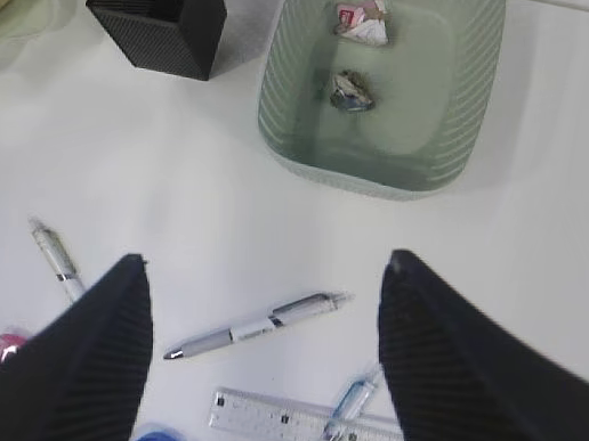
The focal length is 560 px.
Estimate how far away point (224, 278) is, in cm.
45.2
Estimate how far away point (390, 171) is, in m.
0.46
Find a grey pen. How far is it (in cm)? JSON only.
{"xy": [255, 326], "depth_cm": 43.1}
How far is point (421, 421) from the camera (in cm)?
9.5
